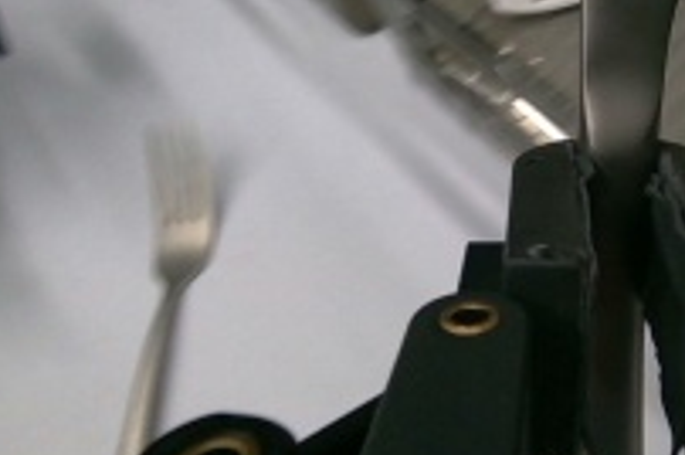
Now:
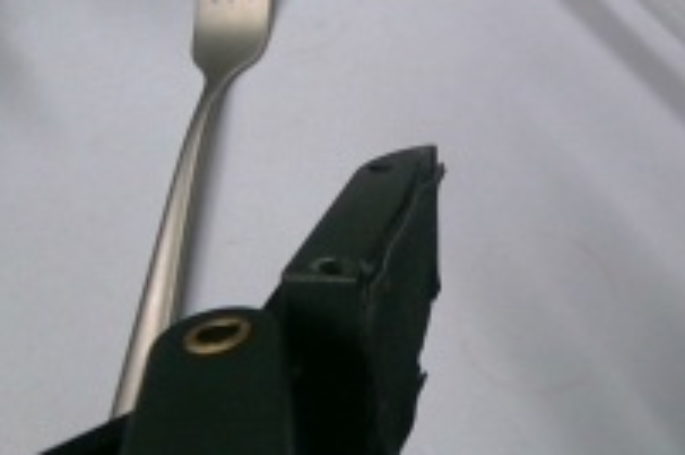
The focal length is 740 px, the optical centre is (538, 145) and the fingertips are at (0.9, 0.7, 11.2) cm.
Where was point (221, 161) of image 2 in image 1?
[177, 356]
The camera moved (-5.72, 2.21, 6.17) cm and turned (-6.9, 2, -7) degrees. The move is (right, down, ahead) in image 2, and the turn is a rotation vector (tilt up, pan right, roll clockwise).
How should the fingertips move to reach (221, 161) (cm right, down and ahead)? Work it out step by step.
In image 1: (177, 356)
Lens distortion: small
Corrected for the turn = (177, 356) rotated by (6.9, -2, 7) degrees = (136, 219)
Disparity in x = 136 - 221 = -85 px
Pixels from centre = 136 - 538 = -402 px
Depth = (focal length * move right - pixels from centre * move ahead) / disparity = (740 * (-5.72) - (-402) * 6.17) / (-85) = (-4232.8 - (-2480.34)) / (-85) = -1752.46 / (-85) = 20.6 cm
Right of the camera = (x - centre x) * depth / focal length = (221 - 538) * 20.6 / 740 = -8.8 cm
Down from the camera = (y - centre y) * depth / focal length = (161 - 145) * 20.6 / 740 = 0.4 cm
From the fingertips = (right, down, depth) - fingertips = (-8.8, 0.4, 20.6) - (0.9, 0.7, 11.2) = (-9.7, -0.3, 9.4) cm
Between the fingers? no
